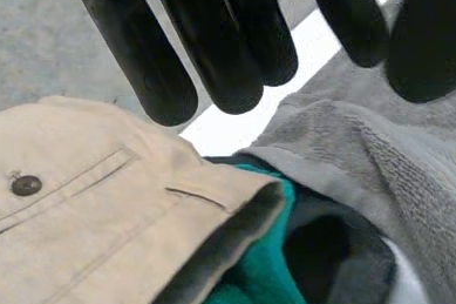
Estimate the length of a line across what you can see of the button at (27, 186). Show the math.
Actual size ≈ 1.7 cm
Endpoints: (11, 186), (41, 186)
Size in the image = 41 − 11 = 30 px
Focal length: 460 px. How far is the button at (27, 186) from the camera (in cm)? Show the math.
Distance from the camera = focal length × actual size / size in the image = 460 × 1.7 / 30 = 26.1 cm
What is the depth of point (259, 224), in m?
0.29
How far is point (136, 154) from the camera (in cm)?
31.0
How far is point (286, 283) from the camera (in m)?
0.25
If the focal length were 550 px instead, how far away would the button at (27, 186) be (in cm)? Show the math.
Distance from the camera = focal length × actual size / size in the image = 550 × 1.7 / 30 = 31.2 cm
